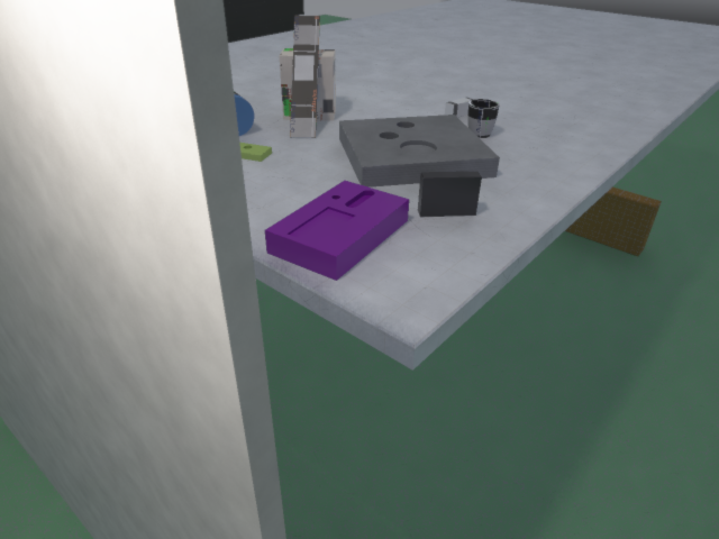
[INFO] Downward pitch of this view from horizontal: 34 deg
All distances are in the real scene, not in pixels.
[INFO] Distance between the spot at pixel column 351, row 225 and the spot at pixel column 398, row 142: 254 millimetres
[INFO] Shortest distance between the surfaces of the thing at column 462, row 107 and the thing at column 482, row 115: 61 millimetres
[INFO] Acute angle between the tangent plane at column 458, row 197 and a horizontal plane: 90 deg
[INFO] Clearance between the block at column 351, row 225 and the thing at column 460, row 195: 18 millimetres
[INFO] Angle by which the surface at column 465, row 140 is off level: 0 deg
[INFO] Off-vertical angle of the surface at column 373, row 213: 90 deg
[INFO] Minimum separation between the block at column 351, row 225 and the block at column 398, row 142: 46 millimetres
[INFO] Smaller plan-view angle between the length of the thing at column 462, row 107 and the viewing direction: 51 deg
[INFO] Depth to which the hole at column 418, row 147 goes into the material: 7 millimetres
